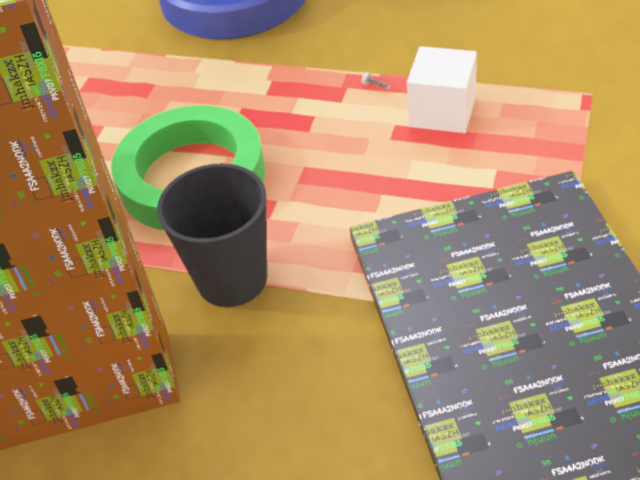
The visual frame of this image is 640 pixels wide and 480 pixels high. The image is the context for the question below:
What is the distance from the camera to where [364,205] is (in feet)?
2.245

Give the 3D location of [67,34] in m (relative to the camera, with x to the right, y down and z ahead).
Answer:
(-0.228, -0.186, 0.869)

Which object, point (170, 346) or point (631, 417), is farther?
point (170, 346)

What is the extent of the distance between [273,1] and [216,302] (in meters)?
0.310

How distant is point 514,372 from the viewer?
564 millimetres

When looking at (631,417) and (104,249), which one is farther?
(631,417)

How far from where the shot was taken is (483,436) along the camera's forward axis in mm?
537

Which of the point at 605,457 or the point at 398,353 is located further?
the point at 398,353

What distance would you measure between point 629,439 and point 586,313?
3.48 inches

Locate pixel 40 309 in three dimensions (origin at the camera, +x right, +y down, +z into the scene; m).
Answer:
(-0.146, 0.036, 0.501)

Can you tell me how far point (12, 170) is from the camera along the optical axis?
43.3cm

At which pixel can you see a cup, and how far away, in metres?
(217, 214), 0.640 metres

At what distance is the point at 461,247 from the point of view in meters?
0.633

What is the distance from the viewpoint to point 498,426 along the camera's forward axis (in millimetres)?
541

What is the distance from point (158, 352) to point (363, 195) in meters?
0.211

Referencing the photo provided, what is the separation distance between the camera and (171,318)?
2.079ft

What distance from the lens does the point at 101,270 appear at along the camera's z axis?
49.2 cm

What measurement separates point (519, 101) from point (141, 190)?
0.296m
